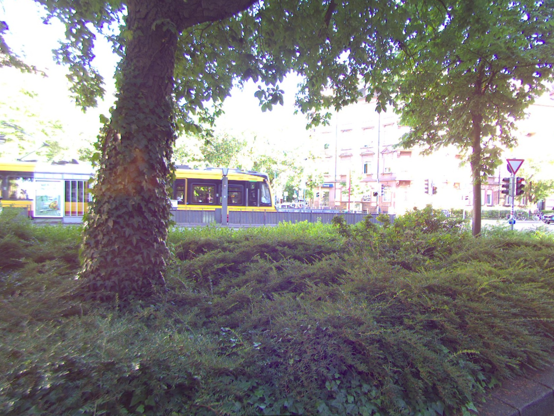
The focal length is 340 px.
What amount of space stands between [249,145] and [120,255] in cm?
3466

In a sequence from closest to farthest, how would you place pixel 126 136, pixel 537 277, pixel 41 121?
1. pixel 126 136
2. pixel 537 277
3. pixel 41 121

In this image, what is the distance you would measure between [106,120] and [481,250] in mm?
5887

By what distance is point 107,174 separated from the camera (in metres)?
3.31

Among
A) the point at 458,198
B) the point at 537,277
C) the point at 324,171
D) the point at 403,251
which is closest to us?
the point at 537,277

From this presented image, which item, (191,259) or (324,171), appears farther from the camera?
(324,171)

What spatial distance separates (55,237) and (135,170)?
3.36 meters

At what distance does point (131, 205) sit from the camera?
11.1 feet

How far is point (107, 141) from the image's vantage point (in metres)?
3.34

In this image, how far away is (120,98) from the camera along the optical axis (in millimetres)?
3368

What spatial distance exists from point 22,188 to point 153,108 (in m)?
23.1

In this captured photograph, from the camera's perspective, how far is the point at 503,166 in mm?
16159

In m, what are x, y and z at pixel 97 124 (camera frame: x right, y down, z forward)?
(-1.89, -0.83, 3.61)

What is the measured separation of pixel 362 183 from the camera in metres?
44.5

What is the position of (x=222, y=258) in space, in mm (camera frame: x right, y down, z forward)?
(-752, 667, 4740)

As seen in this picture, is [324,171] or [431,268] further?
[324,171]

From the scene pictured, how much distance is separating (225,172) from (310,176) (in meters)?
27.2

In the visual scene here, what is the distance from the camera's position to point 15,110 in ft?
108

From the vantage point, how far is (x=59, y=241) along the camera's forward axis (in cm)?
484

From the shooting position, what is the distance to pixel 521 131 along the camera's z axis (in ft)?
155

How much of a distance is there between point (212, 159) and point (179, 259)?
32.7m

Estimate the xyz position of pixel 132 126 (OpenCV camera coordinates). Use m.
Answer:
(-1.39, -0.75, 3.31)

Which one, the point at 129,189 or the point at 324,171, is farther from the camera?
the point at 324,171
